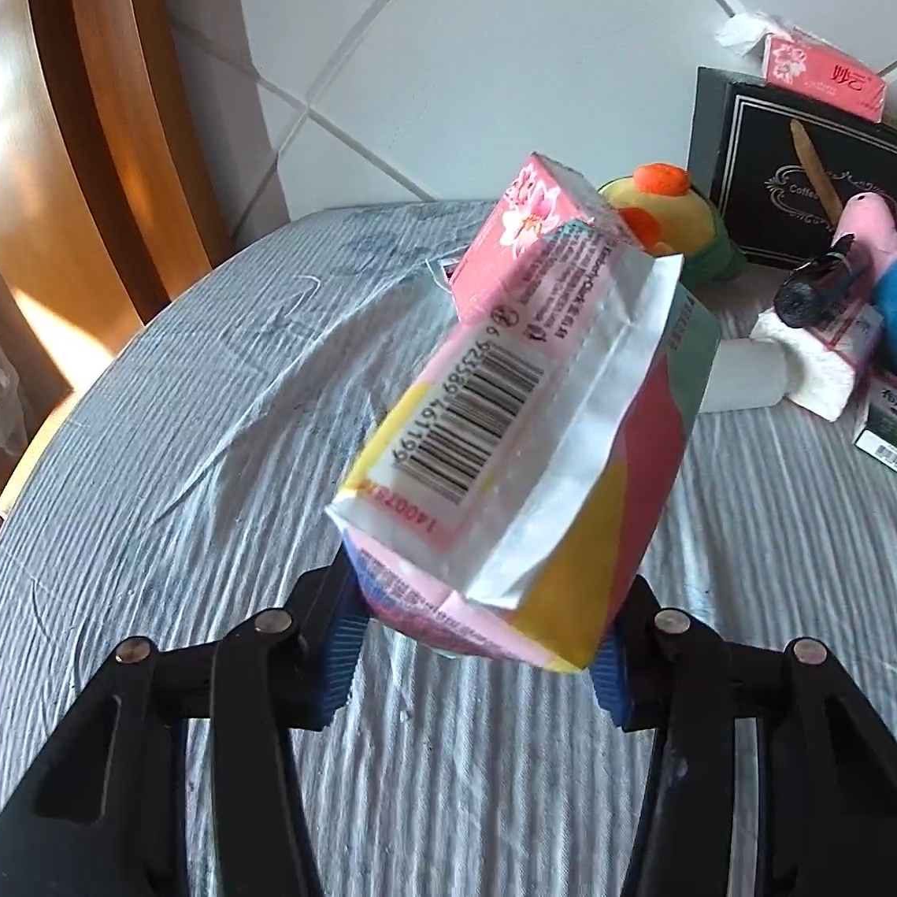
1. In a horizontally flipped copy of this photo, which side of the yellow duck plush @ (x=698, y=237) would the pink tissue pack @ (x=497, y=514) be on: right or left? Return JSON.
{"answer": "right"}
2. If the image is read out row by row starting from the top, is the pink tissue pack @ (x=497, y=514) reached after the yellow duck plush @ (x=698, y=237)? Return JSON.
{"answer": "yes"}
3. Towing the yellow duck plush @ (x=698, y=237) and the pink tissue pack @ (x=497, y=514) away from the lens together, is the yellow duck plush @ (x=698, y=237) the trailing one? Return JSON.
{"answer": "no"}
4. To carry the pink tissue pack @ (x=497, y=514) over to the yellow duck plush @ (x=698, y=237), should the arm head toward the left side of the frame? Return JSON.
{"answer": "no"}
